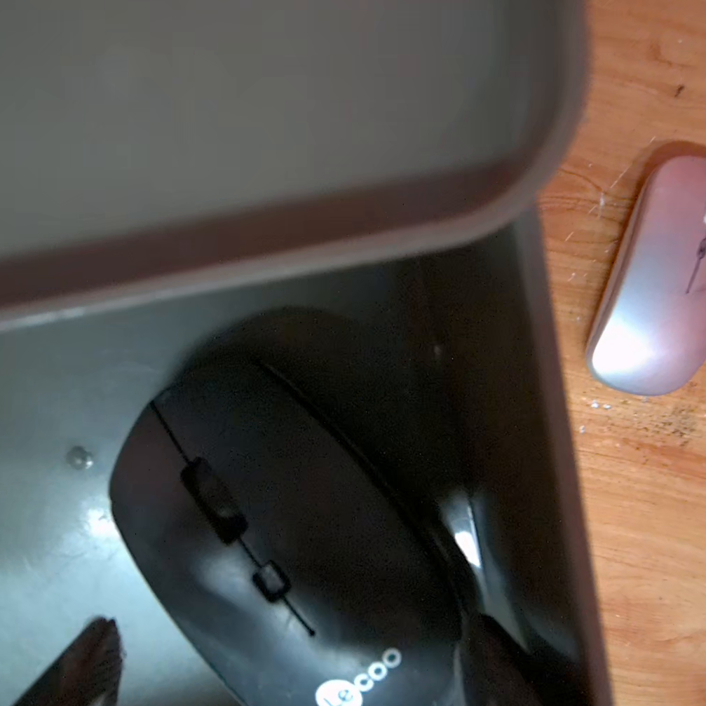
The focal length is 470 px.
- What's the vertical misalignment between the gripper heading and the black mouse near (300, 582), seen in the wrist cam? Use meters. No need to be exact.
= 0.01 up
